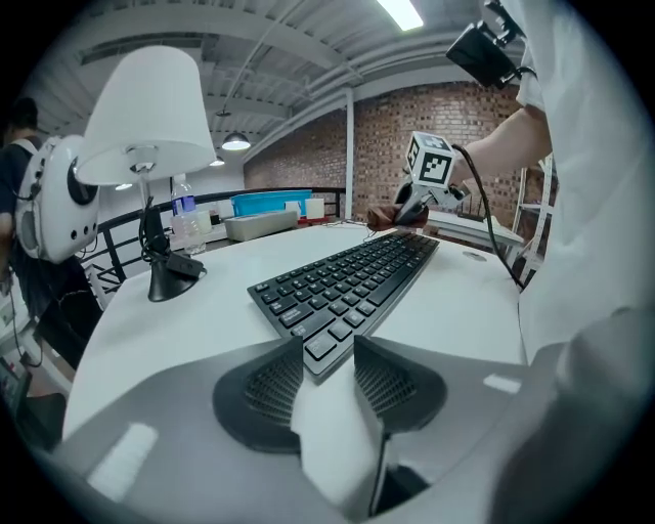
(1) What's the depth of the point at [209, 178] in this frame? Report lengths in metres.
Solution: approx. 4.078 metres
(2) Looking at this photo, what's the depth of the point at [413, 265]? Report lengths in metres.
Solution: approx. 0.233 metres
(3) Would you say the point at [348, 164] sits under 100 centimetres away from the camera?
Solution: no
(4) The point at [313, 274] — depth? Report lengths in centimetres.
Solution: approx. 19.7 centimetres
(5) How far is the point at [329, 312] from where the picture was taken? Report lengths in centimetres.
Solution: approx. 13.9 centimetres
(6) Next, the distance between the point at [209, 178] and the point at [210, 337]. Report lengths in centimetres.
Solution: approx. 620.4 centimetres
